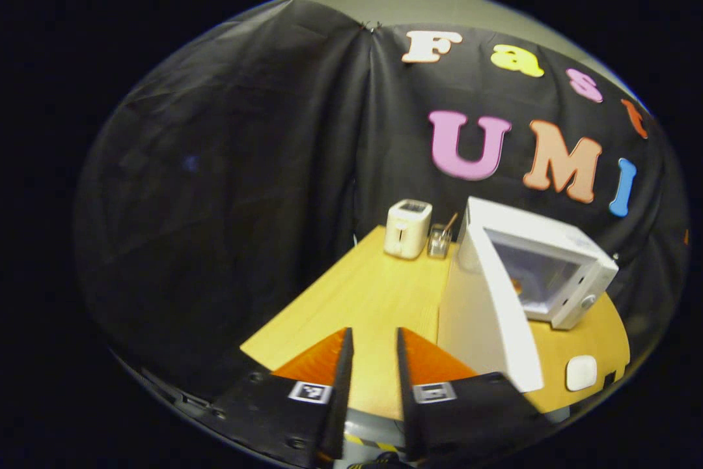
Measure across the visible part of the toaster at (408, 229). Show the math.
True span ≈ 13.2 cm
Endpoints: (387, 225), (427, 233)
Span in the image = sqrt((427 - 387)^2 + (233 - 225)^2) = 41 px
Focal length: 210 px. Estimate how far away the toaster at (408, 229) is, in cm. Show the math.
Depth = focal length * true span / span in the image = 210 * 13.2 / 41 = 67.6 cm
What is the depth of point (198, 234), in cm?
37.4
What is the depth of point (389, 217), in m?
0.651
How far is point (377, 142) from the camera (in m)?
0.806
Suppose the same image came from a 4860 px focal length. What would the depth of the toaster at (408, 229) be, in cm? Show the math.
Depth = focal length * true span / span in the image = 4860 * 13.2 / 41 = 1564.7 cm
